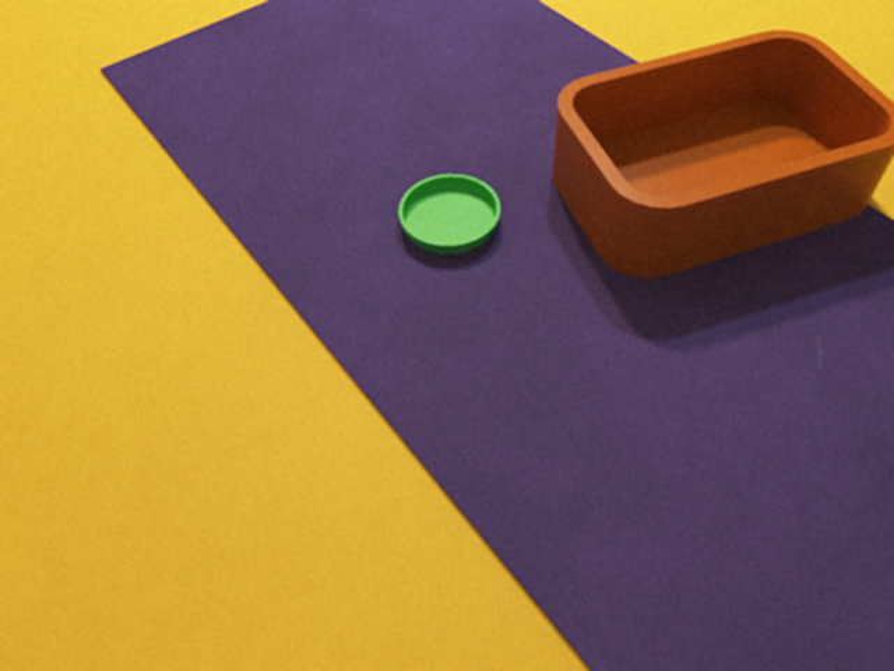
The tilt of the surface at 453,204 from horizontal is 0 deg.
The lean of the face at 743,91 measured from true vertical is 0 deg.
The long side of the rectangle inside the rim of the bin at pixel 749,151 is 14 cm.
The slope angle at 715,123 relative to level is 0 deg.
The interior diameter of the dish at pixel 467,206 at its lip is 5 cm.
